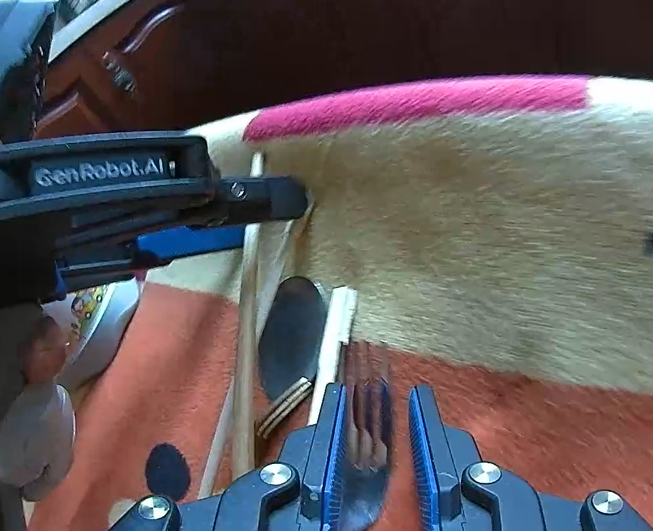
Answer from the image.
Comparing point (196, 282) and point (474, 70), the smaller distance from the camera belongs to point (196, 282).
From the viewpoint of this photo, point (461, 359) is 5 inches away.
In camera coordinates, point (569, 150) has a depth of 4 inches.
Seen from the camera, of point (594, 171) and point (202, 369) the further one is point (202, 369).
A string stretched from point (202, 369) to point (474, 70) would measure 33 inches.
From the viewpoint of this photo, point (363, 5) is 30 inches away.
